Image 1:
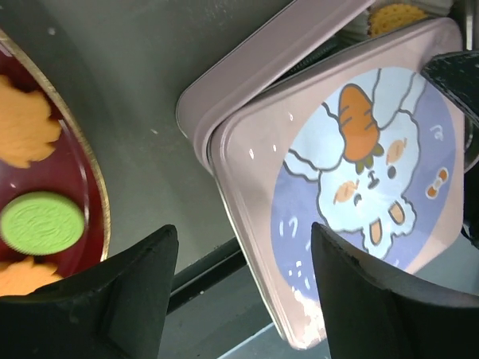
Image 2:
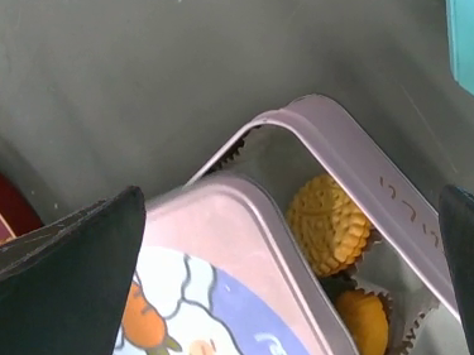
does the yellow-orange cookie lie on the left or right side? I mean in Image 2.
right
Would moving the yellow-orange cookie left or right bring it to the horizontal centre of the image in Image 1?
right
